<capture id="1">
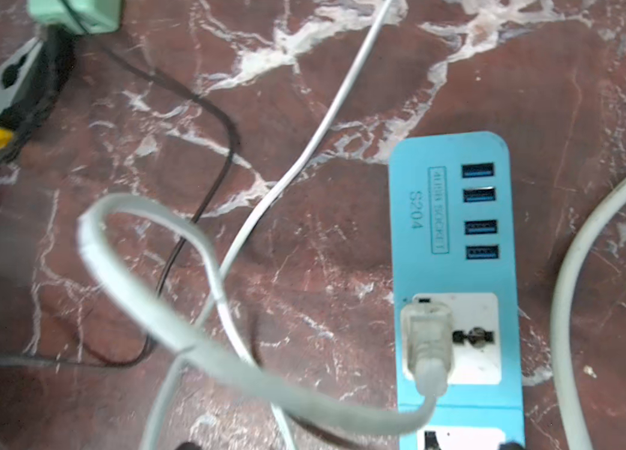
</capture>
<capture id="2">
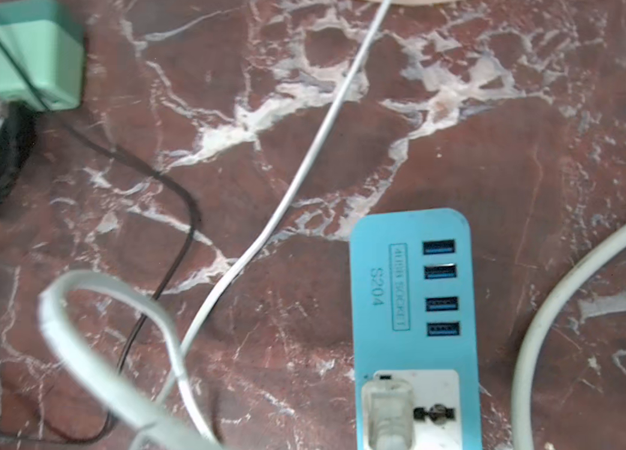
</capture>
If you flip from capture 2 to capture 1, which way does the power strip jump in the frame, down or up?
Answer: up
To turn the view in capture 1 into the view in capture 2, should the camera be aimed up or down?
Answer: up
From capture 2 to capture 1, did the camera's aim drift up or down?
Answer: down
